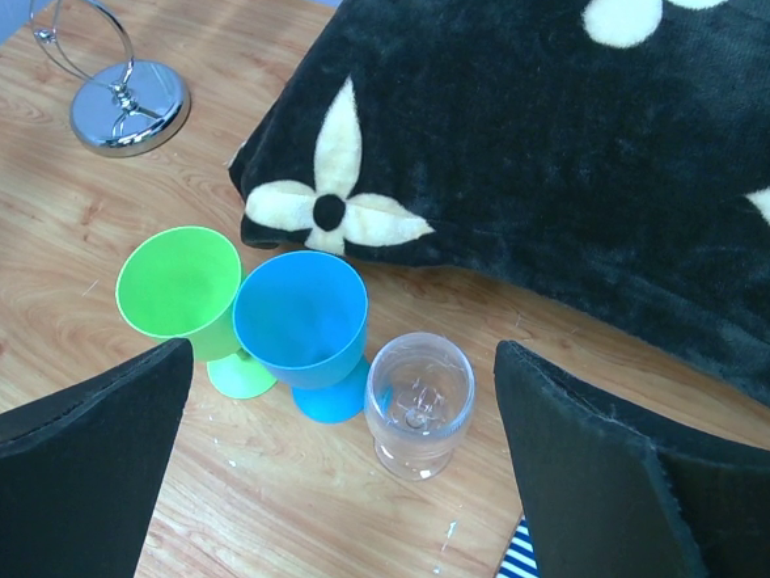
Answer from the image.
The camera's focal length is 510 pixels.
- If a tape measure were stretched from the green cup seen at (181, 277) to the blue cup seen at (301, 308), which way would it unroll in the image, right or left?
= right
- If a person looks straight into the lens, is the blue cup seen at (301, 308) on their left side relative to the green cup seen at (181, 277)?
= yes
